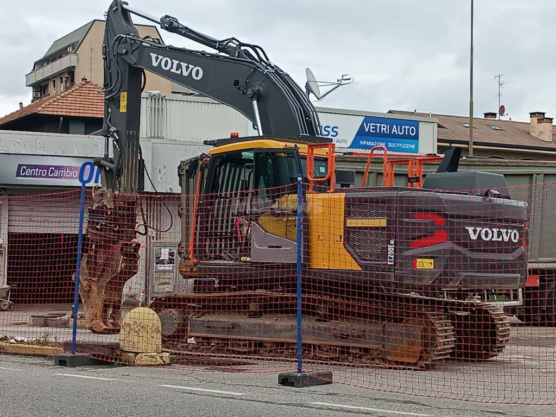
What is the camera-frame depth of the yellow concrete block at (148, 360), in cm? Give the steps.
Edges: (134, 362), (163, 362)
Physical span across the line of sight: about 39.5 cm
Span in the image = 163 - 134 = 29 px
Focal length: about 860 px
Depth = focal length * physical span / span in the image = 860 * 39.5 / 29 = 1171.4 cm
